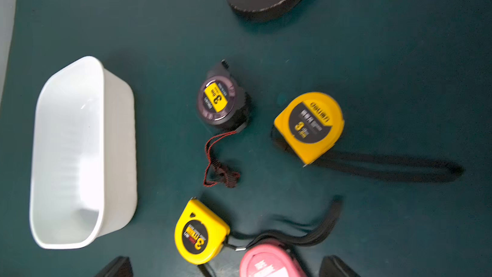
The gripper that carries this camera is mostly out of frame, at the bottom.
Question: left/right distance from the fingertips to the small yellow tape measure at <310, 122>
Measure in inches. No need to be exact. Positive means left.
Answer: -3

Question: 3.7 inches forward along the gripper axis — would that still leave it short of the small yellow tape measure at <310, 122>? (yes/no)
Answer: Yes

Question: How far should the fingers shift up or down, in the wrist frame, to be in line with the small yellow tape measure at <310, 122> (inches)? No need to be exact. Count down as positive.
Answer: -1

